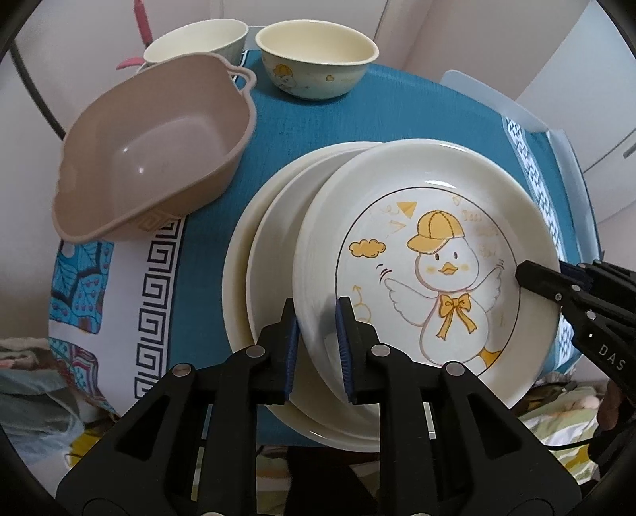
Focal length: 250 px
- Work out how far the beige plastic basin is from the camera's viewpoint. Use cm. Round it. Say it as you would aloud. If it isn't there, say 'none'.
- Twenty centimetres
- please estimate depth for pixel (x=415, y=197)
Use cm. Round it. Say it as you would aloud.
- Sixteen centimetres
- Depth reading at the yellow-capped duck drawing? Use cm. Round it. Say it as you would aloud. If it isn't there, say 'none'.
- Sixteen centimetres
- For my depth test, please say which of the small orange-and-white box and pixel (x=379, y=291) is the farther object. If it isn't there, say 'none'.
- none
